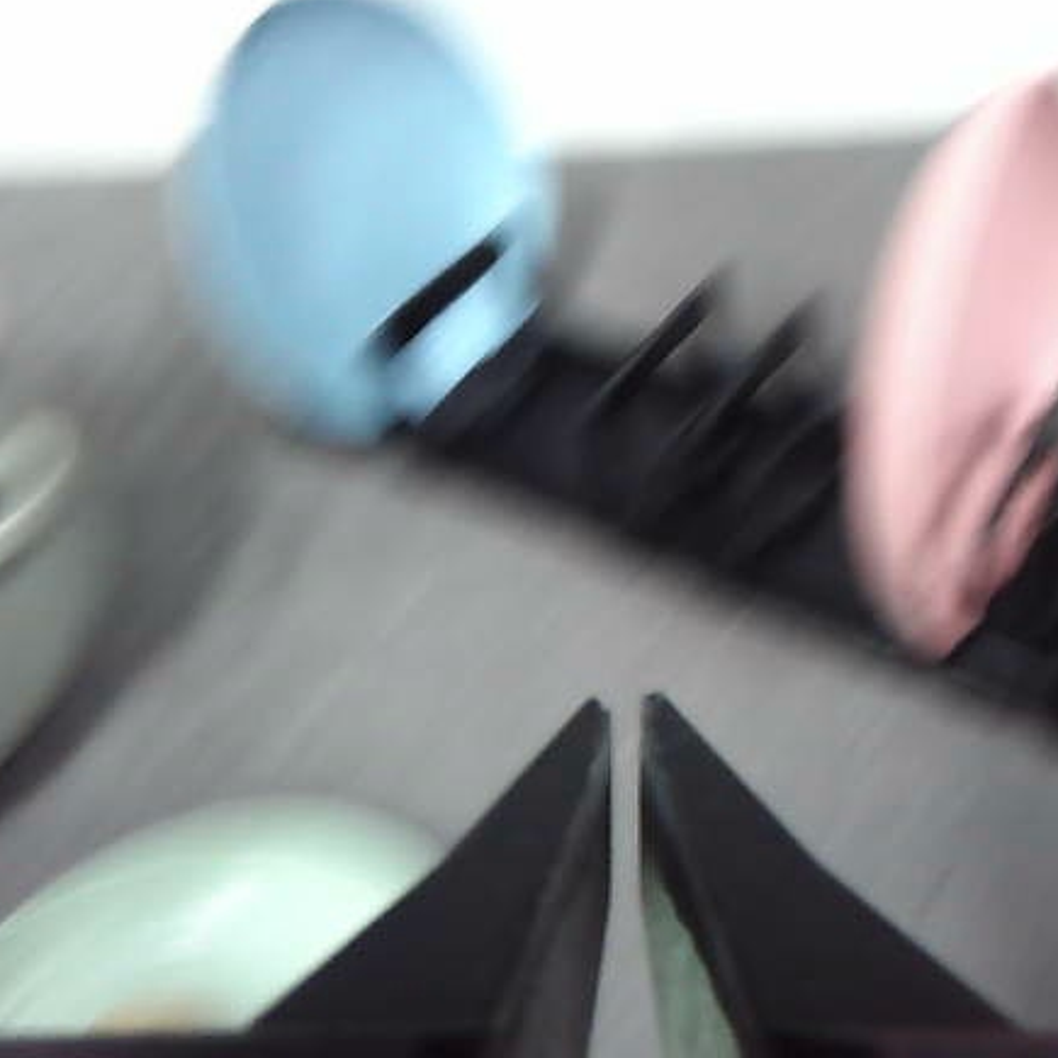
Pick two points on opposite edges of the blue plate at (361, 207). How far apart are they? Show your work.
True span: about 18.0 cm
Opposite edges: (222, 70), (483, 359)
Span in the image = sqrt((483 - 222)^2 + (359 - 70)^2) = 389 px
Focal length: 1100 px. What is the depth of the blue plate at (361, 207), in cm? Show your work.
Depth = focal length * true span / span in the image = 1100 * 18.0 / 389 = 50.9 cm
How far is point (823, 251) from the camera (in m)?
0.672
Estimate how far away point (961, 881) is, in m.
0.368
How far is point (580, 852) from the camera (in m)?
0.089
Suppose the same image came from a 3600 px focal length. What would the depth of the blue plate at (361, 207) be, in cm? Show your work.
Depth = focal length * true span / span in the image = 3600 * 18.0 / 389 = 166.6 cm
